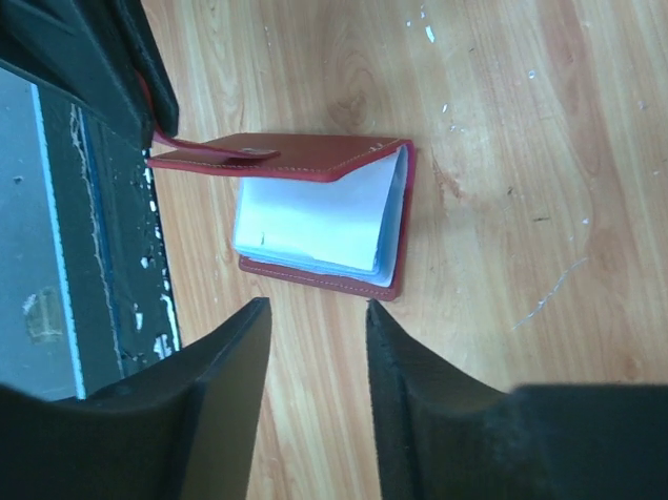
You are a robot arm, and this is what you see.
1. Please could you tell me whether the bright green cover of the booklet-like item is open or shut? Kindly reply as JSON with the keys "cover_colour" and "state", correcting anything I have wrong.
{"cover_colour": "maroon, not bright green", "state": "partly open"}
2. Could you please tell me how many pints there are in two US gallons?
16 US pints
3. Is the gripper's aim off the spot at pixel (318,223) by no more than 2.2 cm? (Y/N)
N
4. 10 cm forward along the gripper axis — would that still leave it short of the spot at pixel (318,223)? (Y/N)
N
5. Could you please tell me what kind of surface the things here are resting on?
A light brown wood-grain surface
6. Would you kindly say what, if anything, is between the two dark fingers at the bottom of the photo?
Nothing is held between those two fingers; they are open and empty.
